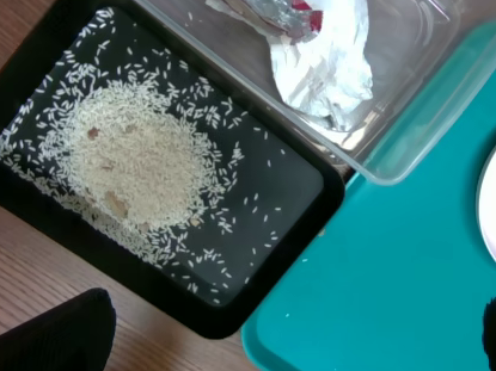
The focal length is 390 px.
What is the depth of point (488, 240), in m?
0.384
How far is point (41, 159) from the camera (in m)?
0.331
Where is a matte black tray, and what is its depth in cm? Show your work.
Location: (213, 317)
Edge pixels: (9, 61), (281, 274)
Size in the image = sqrt((281 - 9)**2 + (274 - 61)**2) = 345 px
True size ~ 29.5 cm
Distance from the camera = focal length * true size / size in the image = 390 * 29.5 / 345 = 33.3 cm
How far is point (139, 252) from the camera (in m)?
0.354
